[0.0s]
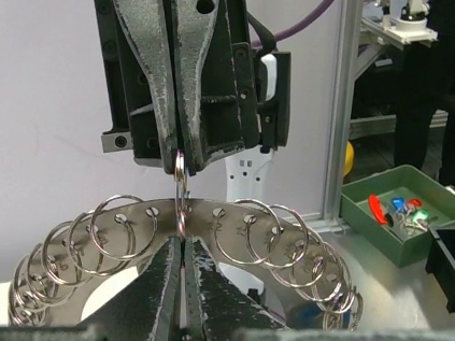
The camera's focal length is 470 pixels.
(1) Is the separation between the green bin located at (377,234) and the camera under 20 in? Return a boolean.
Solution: false
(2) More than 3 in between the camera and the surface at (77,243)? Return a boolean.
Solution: true
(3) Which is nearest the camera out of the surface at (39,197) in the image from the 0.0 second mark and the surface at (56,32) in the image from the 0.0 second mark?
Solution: the surface at (56,32) in the image from the 0.0 second mark
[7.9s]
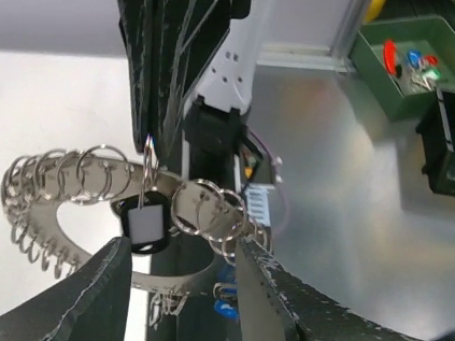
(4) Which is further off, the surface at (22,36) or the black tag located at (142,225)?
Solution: the surface at (22,36)
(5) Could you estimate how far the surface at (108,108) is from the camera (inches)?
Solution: approximately 29.7 in
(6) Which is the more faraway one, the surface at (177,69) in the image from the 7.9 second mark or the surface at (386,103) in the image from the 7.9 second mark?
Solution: the surface at (386,103) in the image from the 7.9 second mark
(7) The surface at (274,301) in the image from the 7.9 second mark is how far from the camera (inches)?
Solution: approximately 3.6 in
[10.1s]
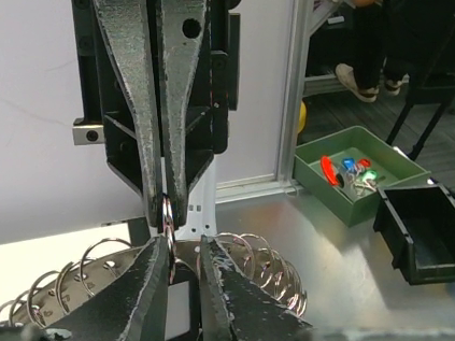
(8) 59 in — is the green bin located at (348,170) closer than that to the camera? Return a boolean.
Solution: true
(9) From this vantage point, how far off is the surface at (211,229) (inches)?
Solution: approximately 25.7 in
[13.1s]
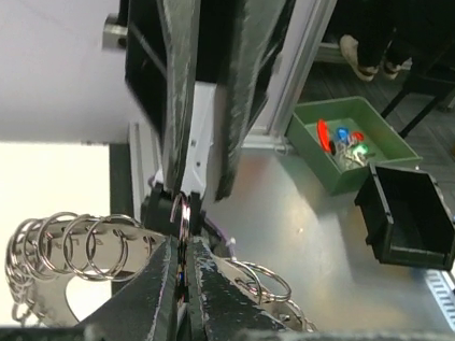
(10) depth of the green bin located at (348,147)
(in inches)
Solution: approximately 37.7 in
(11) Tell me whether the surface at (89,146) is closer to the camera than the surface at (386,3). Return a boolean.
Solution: true
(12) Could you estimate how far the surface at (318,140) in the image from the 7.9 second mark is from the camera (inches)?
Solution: approximately 30.8 in
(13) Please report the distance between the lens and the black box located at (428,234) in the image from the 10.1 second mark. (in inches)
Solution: approximately 33.5 in
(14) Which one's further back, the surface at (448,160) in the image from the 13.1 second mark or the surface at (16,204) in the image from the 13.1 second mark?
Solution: the surface at (448,160) in the image from the 13.1 second mark
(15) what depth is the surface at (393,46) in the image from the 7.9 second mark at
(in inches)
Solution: approximately 34.6 in
